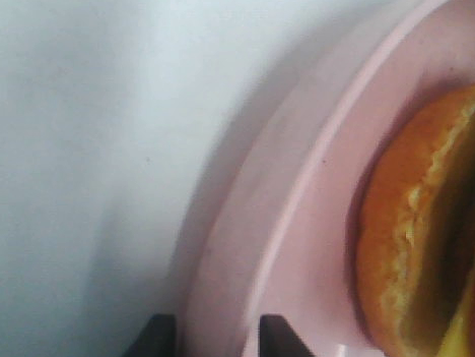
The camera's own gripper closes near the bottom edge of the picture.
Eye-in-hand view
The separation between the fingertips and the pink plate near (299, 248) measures 4.0 cm.
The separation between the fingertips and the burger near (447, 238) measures 7.4 cm.
